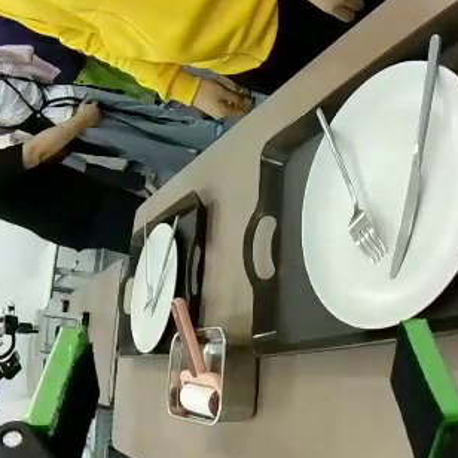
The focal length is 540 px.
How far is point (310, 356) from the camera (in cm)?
58.0
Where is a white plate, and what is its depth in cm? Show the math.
Pixel: (149, 324)
Opposite edges: (144, 352), (163, 224)
Size in pixels = sqrt((163 - 144)**2 + (352 - 224)**2) = 129 px
True size ~ 25.4 cm
Depth = focal length * true size / size in pixels = 540 * 25.4 / 129 = 106.3 cm
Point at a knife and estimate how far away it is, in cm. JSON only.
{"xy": [412, 194], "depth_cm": 46.9}
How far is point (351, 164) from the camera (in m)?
0.568
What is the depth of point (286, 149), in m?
0.707
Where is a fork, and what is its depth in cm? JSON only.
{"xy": [363, 232], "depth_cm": 52.3}
